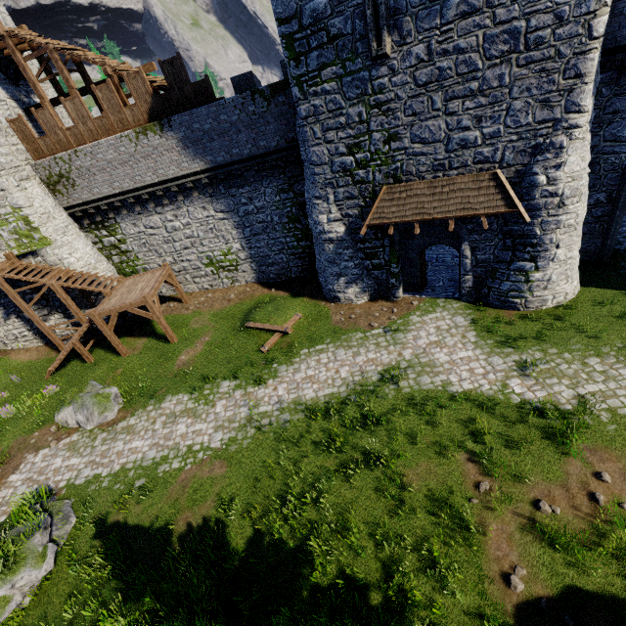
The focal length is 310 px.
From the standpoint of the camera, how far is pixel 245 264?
20.4m

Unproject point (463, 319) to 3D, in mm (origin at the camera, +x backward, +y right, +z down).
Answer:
(-14047, 6738, 285)

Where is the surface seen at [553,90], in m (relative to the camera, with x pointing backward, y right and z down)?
(-9.76, 7.49, -6.94)

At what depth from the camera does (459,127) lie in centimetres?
1122

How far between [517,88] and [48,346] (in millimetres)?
28320

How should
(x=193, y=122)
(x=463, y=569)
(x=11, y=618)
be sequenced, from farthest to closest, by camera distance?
(x=193, y=122), (x=11, y=618), (x=463, y=569)

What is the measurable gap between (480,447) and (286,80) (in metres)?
16.3

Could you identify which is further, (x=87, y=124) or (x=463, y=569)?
(x=87, y=124)

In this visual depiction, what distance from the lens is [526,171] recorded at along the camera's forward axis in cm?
1121

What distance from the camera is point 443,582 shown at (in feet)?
23.8

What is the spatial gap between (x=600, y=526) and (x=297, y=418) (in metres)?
8.73

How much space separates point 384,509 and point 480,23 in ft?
47.8

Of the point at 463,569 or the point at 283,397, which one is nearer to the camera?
the point at 463,569

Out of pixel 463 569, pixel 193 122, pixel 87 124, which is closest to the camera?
pixel 463 569

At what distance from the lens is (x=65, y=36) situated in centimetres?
7556

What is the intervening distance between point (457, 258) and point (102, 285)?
20702 millimetres

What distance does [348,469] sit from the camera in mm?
9930

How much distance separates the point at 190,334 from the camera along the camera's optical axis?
60.5ft

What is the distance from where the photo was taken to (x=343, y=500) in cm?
923

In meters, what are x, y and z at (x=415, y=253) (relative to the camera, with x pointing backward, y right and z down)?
(-15.27, 4.99, -2.89)

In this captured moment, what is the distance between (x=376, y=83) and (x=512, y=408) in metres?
12.2

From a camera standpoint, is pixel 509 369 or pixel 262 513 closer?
pixel 262 513

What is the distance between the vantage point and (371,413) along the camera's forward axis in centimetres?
1136
